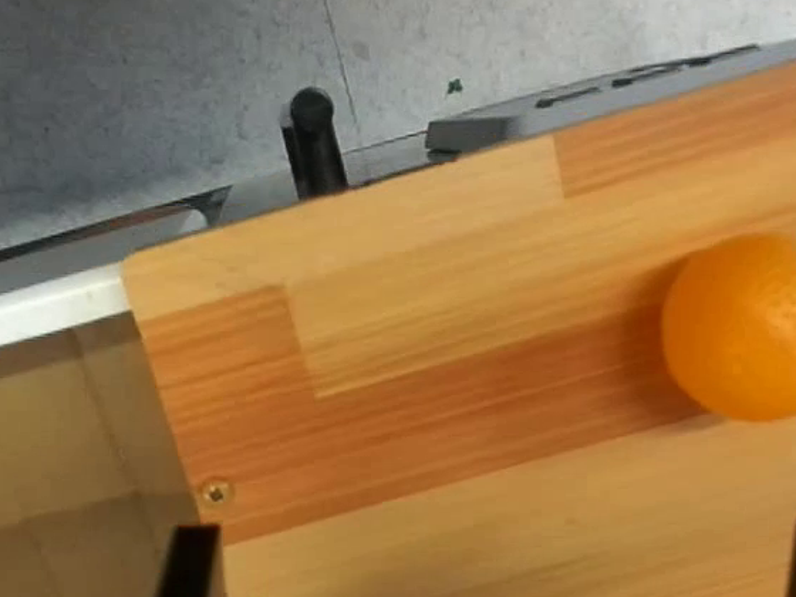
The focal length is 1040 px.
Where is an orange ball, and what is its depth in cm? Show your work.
Position in the image: (764, 326)
Edge pixels: (764, 235), (764, 420)
Span in the image = 420 - 235 = 185 px
True span ≈ 4.1 cm
Distance from the camera = focal length × true span / span in the image = 1040 × 4.1 / 185 = 23.0 cm
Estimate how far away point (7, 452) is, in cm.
36.4
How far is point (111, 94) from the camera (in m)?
0.80
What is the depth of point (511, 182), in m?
0.25
